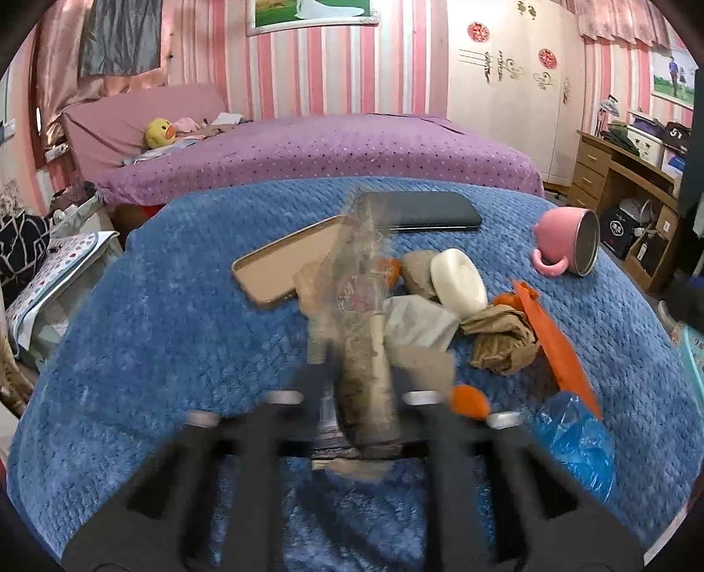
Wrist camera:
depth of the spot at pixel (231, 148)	0.98 m
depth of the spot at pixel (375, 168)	0.89 m
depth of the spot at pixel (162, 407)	0.14 m
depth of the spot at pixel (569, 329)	0.19 m
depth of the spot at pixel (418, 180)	0.40 m
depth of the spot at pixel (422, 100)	2.27 m
